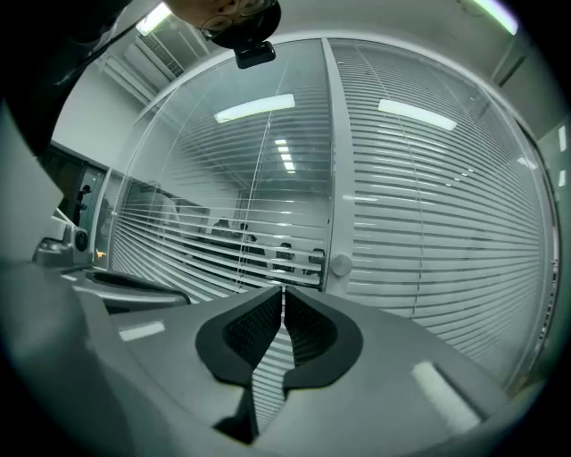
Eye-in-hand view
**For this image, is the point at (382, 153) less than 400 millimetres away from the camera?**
Yes

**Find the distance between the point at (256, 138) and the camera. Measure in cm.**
30.0 centimetres

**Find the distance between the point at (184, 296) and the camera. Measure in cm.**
9.1 centimetres

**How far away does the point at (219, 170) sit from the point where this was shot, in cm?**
30.9 centimetres

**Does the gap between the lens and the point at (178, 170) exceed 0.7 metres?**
No

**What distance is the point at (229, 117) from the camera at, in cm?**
34.5 centimetres

